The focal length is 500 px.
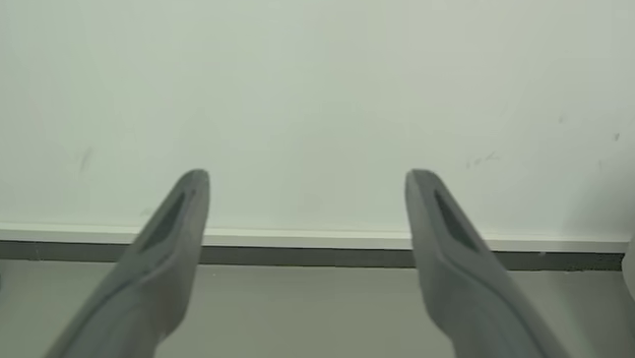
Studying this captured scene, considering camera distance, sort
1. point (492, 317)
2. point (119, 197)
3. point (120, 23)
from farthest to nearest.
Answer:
point (119, 197)
point (120, 23)
point (492, 317)

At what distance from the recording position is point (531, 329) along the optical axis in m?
0.078

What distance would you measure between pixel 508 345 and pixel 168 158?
663 millimetres

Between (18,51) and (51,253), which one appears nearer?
(18,51)

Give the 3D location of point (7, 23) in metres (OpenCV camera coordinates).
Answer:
(-0.387, -0.194, 0.586)

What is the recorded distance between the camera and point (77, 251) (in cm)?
75.8

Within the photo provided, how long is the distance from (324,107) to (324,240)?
0.717 ft

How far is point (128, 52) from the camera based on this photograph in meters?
0.612

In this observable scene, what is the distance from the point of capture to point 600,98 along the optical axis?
2.212ft

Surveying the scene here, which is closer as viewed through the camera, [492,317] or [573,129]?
[492,317]

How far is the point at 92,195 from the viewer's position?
719mm

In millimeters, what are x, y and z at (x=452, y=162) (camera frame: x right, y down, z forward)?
(198, -25, 717)

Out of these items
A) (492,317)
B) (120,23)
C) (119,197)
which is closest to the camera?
(492,317)

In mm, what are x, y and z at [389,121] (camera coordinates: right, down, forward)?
(101, -81, 679)

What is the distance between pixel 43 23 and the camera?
0.588 metres

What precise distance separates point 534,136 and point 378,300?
0.336 metres

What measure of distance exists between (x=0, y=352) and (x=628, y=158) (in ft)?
3.045

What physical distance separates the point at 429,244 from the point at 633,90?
0.715 metres

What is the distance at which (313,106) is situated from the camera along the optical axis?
0.663 metres

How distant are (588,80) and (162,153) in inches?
23.52

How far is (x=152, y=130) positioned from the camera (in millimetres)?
669

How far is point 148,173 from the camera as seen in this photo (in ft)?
2.308
